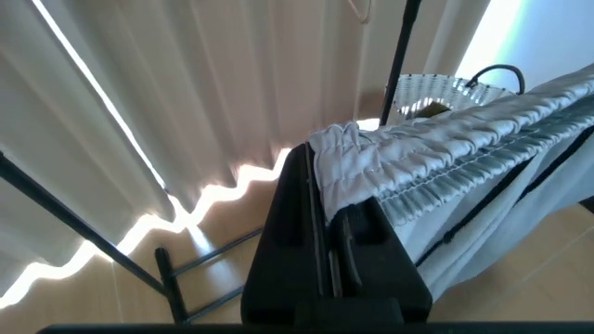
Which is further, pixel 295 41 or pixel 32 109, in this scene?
pixel 295 41

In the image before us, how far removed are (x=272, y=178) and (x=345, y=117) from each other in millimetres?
388

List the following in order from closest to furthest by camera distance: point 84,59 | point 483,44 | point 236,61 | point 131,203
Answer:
point 84,59 → point 236,61 → point 131,203 → point 483,44

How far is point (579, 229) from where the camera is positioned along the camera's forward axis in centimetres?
107.4

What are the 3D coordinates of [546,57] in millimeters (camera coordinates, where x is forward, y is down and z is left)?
(1090, -393, -935)

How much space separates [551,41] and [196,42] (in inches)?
47.55

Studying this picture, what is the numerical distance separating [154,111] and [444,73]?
1.202 meters

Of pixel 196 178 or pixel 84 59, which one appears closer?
pixel 84 59

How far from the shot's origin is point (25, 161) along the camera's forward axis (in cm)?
70.8

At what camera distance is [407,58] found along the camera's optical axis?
3.745ft

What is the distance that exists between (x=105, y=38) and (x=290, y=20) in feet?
1.441

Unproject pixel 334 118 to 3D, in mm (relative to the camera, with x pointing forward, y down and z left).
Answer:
(1186, -185, -167)

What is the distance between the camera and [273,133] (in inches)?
42.01

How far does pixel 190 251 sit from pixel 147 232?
0.187 meters

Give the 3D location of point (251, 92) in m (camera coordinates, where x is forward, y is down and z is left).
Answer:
(0.887, -0.215, 0.120)

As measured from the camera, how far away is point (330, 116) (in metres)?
1.164

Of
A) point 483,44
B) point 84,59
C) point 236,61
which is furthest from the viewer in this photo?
point 483,44

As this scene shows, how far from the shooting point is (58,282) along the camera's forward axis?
1.007m

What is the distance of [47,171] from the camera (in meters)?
0.755

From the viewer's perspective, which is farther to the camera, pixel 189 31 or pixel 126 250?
pixel 126 250

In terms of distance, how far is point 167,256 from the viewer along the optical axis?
3.414 ft

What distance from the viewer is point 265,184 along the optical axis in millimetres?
1220

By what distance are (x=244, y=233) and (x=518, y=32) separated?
1.270m
